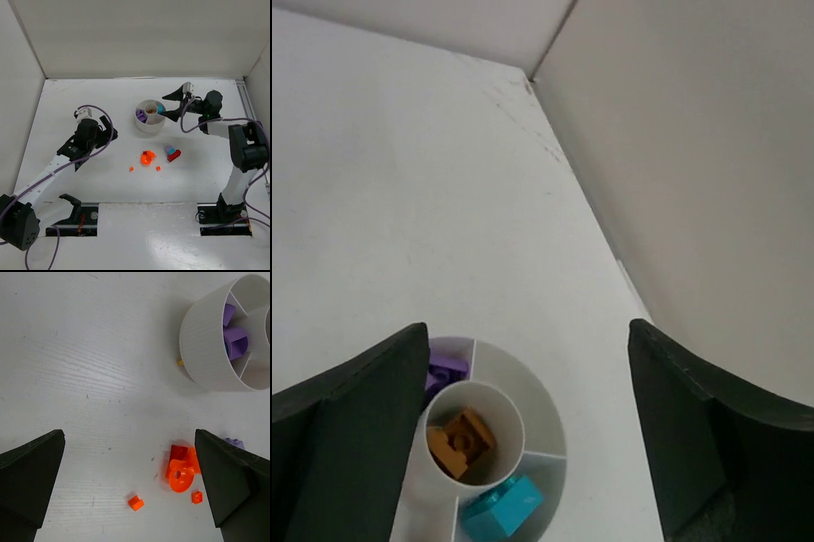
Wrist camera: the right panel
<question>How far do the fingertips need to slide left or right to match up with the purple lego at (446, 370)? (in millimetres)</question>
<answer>62 mm to the left.</answer>
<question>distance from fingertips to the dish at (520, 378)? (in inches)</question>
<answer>That's about 7.4 in.</answer>
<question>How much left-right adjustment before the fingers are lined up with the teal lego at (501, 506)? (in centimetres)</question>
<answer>Looks like 2.1 cm to the left.</answer>
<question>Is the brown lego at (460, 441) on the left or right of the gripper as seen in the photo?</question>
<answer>Confirmed: left.</answer>
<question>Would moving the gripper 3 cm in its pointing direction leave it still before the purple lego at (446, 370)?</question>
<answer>yes</answer>
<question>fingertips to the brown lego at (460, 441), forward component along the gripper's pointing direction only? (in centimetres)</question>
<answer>I'd say 2.7 cm.</answer>
